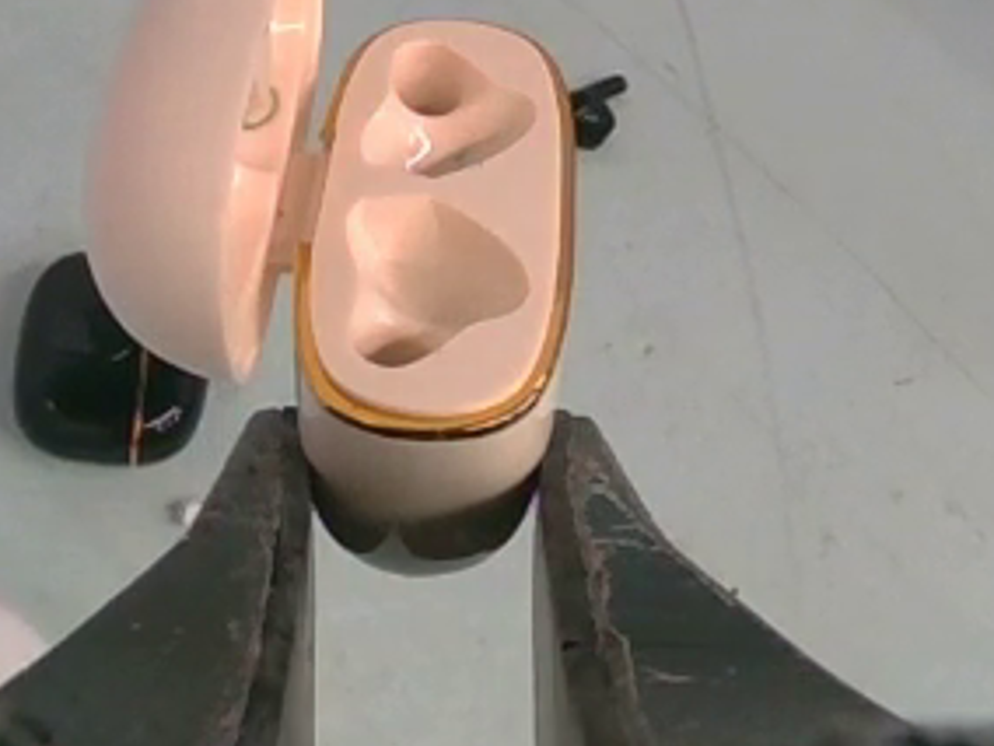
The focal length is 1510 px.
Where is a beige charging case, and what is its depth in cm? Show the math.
Location: (411, 208)
Edge pixels: (113, 75), (555, 370)
Apparent span = √((555 - 113)² + (370 - 75)²) = 531 px
True span ≈ 4.2 cm
Depth = focal length × true span / apparent span = 1510 × 4.2 / 531 = 11.9 cm
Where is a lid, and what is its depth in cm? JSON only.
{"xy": [194, 162], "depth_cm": 11.3}
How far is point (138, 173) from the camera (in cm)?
11.4
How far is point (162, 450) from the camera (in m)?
0.35
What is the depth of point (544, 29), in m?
0.46
